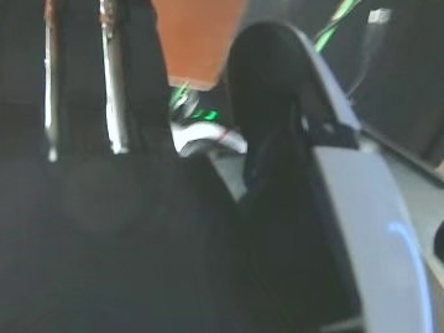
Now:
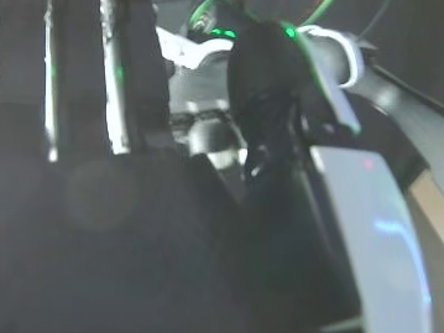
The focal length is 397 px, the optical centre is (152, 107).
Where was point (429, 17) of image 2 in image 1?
[405, 57]
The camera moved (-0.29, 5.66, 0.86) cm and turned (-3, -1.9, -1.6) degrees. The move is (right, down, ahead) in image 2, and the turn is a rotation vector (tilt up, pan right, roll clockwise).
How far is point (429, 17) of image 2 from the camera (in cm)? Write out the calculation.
In image 1: (405, 57)
Lens distortion: too large to triangulate
Depth by eye ~ 88.1 cm
